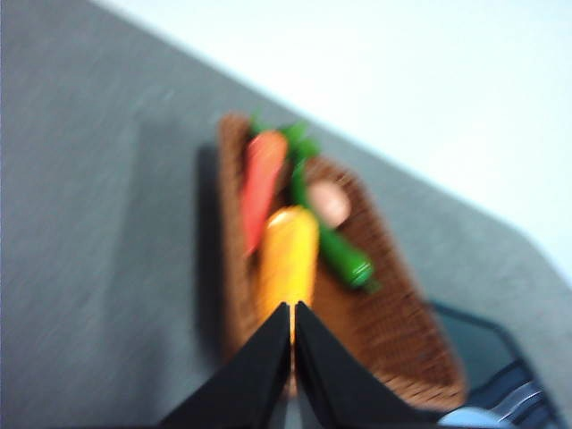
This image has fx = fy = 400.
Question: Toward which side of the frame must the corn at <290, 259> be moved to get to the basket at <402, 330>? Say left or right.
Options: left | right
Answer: right

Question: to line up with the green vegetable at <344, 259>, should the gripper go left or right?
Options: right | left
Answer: right

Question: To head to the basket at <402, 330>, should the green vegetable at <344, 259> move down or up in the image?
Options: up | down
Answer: down

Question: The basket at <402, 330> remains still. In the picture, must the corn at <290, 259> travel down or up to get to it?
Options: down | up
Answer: down

